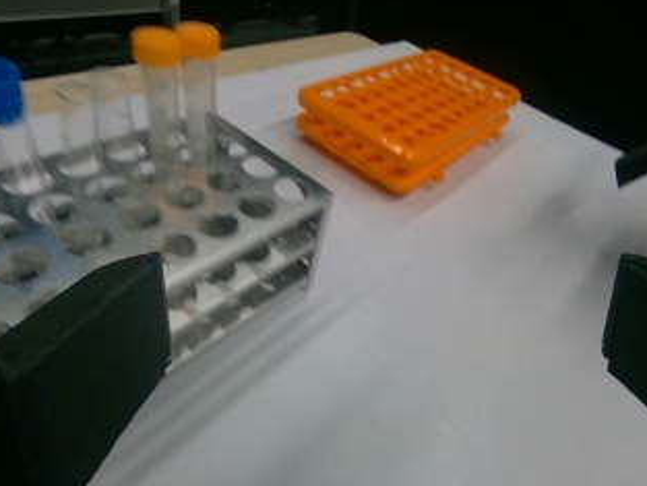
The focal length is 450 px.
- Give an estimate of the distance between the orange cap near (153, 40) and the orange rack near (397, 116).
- As the crow flies, the orange cap near (153, 40) to the orange rack near (397, 116) is 221 mm.
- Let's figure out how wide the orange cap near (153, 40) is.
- Edge to edge, the orange cap near (153, 40) spans 22 mm.
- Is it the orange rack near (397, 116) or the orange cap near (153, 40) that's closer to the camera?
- From the camera's viewpoint, the closer of the orange rack near (397, 116) and the orange cap near (153, 40) is the orange cap.
